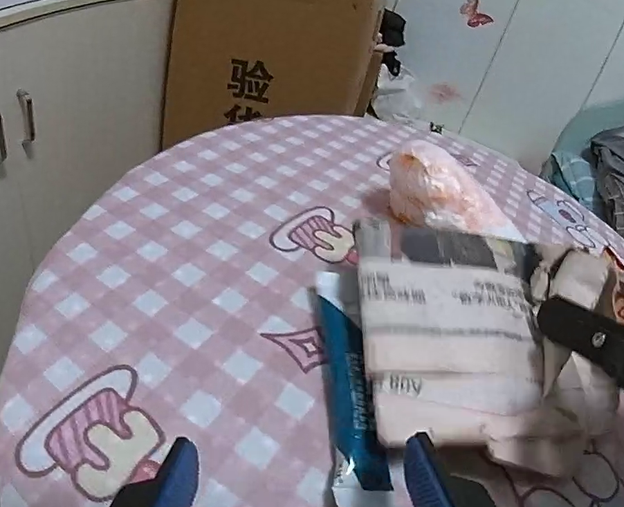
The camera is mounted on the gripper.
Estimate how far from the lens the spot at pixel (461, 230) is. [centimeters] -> Depth: 21.9 centimeters.
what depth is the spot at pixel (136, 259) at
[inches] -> The camera is 7.5 inches from the spot at pixel (136, 259).
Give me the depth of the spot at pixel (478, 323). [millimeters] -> Roughly 164 millimeters from the viewpoint.
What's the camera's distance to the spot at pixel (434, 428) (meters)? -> Estimated at 0.130 meters.
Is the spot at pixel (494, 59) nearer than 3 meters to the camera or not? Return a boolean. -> True
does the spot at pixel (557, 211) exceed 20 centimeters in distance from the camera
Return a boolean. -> True
